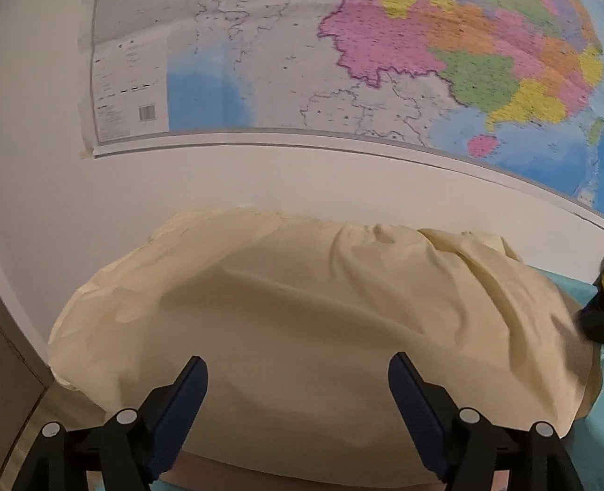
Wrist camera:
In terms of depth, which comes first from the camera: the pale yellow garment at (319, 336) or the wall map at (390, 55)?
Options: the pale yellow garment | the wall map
the pale yellow garment
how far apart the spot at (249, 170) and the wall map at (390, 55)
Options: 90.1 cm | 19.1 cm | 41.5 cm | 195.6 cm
19.1 cm
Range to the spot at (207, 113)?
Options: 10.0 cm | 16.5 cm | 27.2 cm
27.2 cm
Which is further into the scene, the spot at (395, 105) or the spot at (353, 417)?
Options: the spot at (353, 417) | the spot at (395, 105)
the spot at (395, 105)
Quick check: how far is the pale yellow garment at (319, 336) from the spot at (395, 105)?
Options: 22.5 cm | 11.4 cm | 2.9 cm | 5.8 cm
22.5 cm
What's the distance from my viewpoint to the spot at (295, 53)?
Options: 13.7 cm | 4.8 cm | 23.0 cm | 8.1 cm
23.0 cm
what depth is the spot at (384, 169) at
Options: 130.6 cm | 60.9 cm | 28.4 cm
28.4 cm
